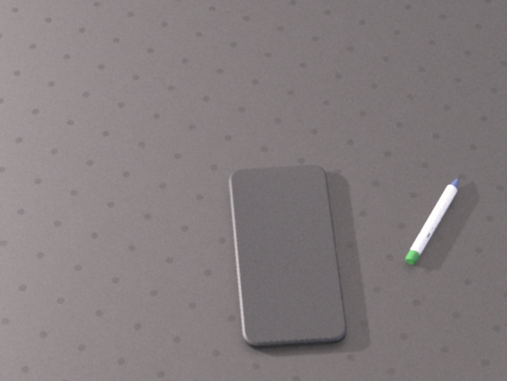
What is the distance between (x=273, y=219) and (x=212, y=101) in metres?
0.13

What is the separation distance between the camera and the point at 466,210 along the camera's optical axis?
123.3 cm

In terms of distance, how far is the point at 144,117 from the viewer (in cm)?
128.1

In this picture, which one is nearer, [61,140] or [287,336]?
[287,336]

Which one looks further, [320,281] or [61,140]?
[61,140]

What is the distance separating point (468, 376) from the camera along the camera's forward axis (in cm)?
114.9

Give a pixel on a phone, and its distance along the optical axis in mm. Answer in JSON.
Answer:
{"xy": [286, 257], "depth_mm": 1196}

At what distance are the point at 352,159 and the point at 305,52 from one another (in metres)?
0.12

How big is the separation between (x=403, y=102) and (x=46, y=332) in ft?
1.15

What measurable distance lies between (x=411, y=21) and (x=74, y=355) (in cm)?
41.8

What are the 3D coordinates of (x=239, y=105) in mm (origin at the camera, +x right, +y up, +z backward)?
(-11, 69, -1289)

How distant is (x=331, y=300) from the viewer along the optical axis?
3.853 ft

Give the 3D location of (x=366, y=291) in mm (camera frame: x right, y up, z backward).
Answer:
(85, -76, -1189)

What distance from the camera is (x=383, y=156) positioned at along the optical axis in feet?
4.14

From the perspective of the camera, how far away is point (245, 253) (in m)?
1.20

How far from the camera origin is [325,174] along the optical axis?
1.24 m

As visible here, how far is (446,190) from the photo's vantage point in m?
1.23

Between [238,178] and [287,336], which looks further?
[238,178]
